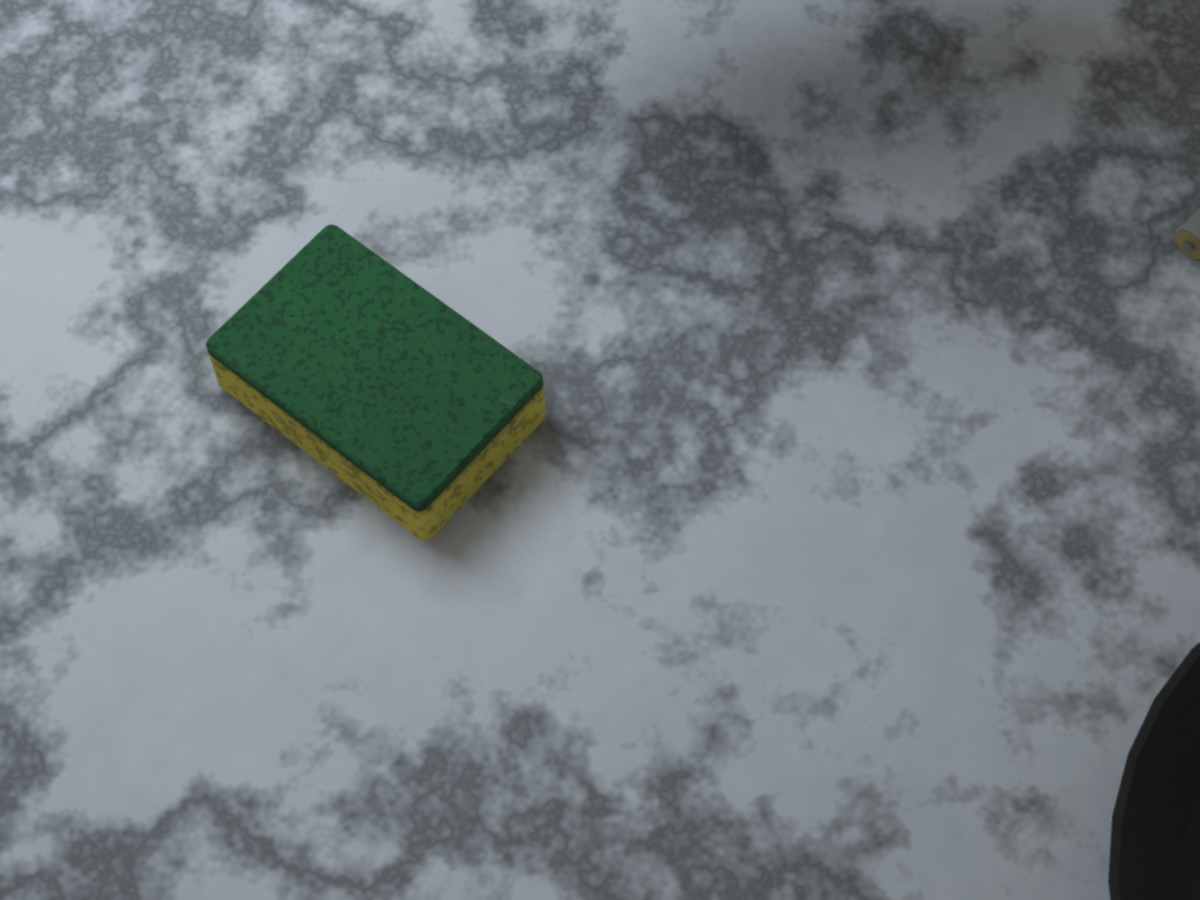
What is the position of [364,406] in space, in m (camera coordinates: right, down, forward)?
(-0.080, -0.015, 0.825)

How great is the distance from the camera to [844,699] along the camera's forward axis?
80.3 centimetres

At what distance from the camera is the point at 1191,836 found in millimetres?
775

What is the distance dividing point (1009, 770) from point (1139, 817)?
0.184 feet

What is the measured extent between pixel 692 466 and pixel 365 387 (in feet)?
0.385

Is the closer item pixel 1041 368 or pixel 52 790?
pixel 52 790

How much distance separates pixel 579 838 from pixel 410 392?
0.163 m

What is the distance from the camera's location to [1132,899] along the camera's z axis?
733 millimetres

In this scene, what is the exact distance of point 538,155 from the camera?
0.908 metres

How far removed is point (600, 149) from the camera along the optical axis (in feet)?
2.980

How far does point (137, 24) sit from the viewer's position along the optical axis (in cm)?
94.0

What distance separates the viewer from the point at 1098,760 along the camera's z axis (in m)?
0.791

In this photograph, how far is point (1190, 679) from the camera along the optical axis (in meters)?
0.760

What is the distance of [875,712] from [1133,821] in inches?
3.83

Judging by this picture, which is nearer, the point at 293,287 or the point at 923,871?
the point at 923,871

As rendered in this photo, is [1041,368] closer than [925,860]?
No

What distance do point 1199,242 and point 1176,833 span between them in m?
0.223

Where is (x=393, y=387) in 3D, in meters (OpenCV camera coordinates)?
(-0.071, -0.021, 0.829)

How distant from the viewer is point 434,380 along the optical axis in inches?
32.66

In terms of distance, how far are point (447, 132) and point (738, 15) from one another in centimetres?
12.4

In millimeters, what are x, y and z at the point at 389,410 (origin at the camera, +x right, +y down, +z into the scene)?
(-72, -13, 824)
